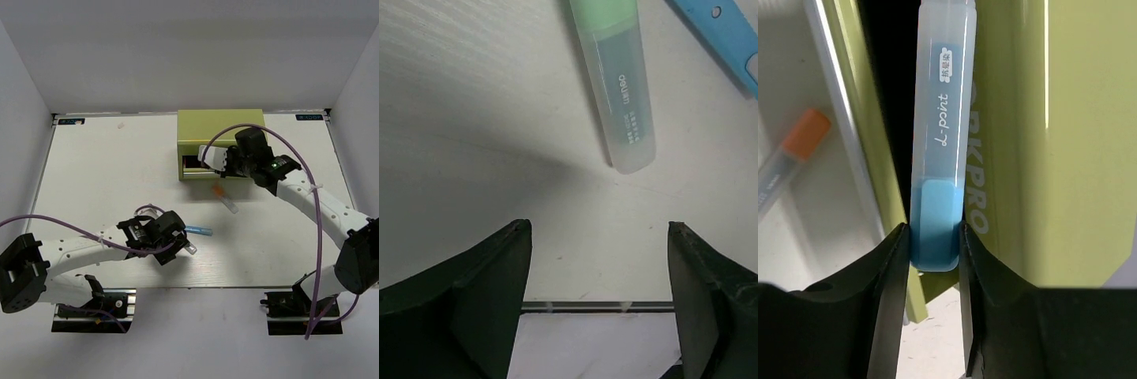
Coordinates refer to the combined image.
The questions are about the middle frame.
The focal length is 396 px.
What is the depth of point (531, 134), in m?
0.169
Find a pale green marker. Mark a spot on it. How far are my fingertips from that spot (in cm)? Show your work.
Where the fingertips would meet: at (597, 229), depth ≈ 14.9 cm
Pale green marker: at (604, 30), depth ≈ 14.0 cm
Forward = object depth - fingertip depth = 14.0 - 14.9 = -0.9 cm
Right of the fingertips ≈ 0.3 cm
Down from the fingertips ≈ -7.1 cm
Straight-line distance = √(forward² + right² + down²) = √((-0.9)² + 0.3² + (-7.1)²) = 7.2 cm
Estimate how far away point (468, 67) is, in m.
0.142
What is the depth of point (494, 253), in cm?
10.7
